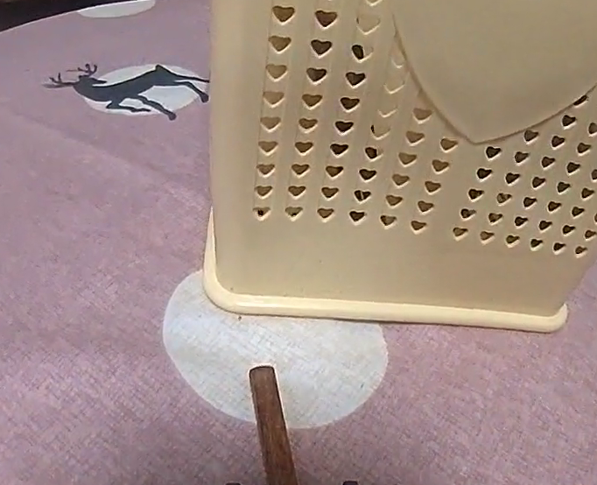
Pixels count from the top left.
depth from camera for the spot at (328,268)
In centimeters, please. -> Approximately 16.3 cm.
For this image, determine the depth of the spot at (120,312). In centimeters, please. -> The depth is 16.5 cm.
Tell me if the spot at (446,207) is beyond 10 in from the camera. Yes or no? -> No
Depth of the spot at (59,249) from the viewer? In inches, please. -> Roughly 7.3 in.
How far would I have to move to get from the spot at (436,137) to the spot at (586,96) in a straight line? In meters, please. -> ~0.042 m
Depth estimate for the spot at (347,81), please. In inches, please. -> It's roughly 4.8 in from the lens.
